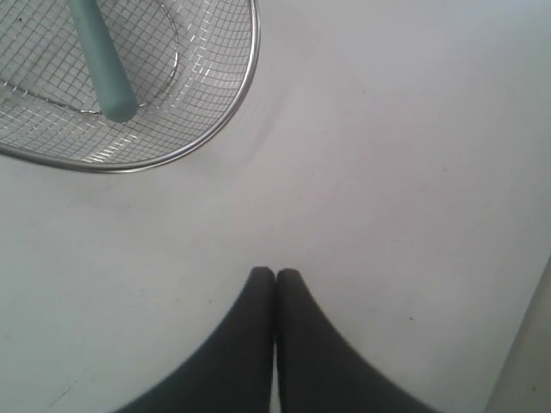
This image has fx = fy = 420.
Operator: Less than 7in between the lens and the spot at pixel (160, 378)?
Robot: No.
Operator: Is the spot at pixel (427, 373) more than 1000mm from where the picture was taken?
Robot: No.
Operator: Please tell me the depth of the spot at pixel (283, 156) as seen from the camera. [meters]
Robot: 0.361
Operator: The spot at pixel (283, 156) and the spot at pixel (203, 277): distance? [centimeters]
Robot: 12.0
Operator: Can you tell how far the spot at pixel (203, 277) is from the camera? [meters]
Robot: 0.340
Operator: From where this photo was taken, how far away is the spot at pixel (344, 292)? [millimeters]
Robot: 380
